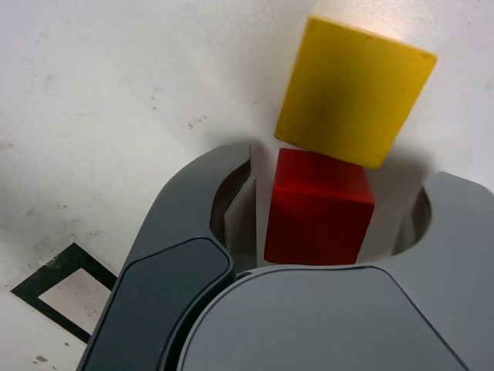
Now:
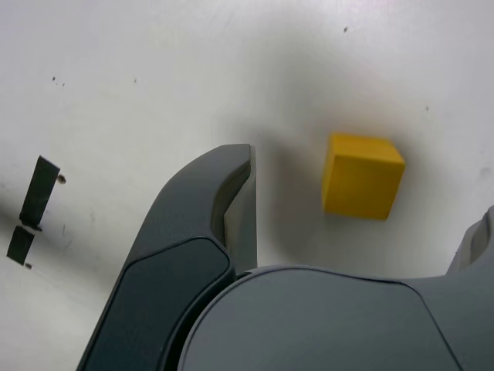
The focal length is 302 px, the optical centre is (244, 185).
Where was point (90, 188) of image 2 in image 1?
out of view
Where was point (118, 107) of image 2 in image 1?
out of view
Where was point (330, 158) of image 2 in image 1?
moved
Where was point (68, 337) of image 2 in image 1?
out of view
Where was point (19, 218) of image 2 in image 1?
out of view
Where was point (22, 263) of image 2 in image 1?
out of view
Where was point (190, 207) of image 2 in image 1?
on the gripper
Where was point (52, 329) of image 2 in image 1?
out of view
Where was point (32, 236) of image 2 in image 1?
out of view
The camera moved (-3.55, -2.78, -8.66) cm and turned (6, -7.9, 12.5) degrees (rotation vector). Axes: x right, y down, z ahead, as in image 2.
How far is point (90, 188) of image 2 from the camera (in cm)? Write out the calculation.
Same point in image 1: out of view, so can't triangulate
Depth ≈ 26.6 cm
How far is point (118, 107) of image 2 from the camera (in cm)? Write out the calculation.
Same point in image 1: out of view, so can't triangulate
Depth ≈ 22.3 cm
